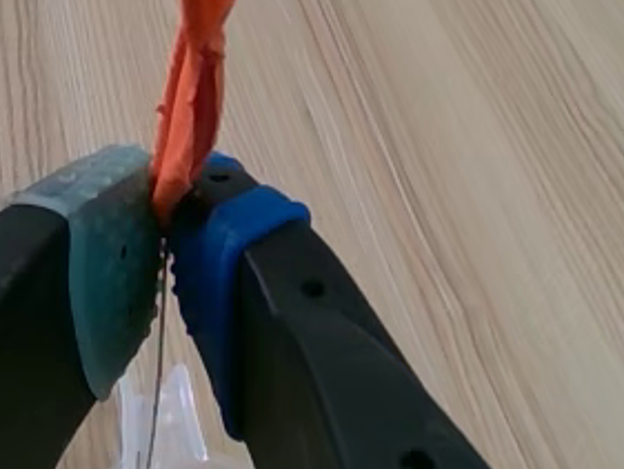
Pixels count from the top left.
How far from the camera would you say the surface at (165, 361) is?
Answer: 0.410 metres.
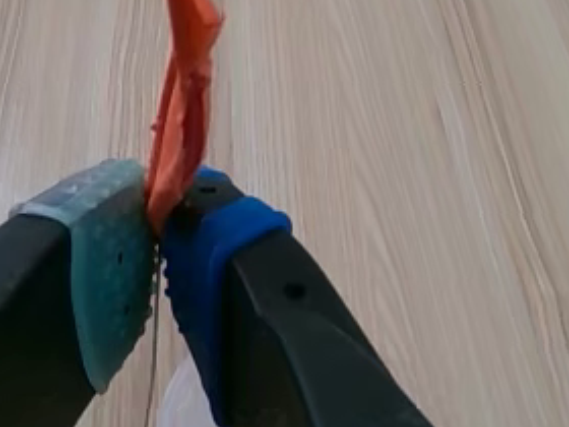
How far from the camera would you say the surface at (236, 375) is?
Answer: 0.100 metres.
